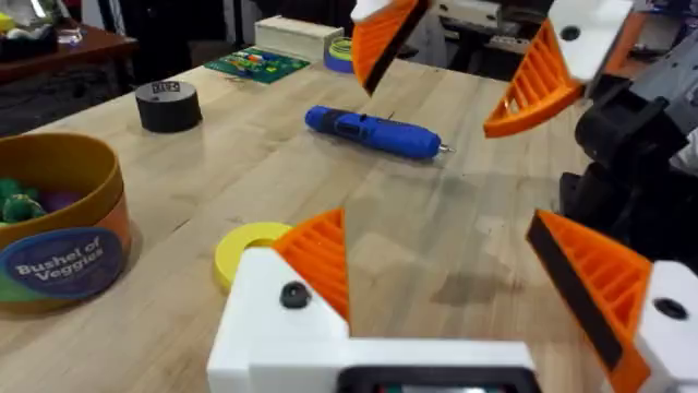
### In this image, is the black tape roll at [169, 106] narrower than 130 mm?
yes

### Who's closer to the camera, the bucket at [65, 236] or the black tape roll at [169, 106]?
the bucket

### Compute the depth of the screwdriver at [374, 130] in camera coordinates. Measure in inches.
about 22 in

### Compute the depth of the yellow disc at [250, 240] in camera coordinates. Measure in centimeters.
about 39 cm

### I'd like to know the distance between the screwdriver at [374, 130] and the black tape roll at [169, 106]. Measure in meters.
about 0.29 m

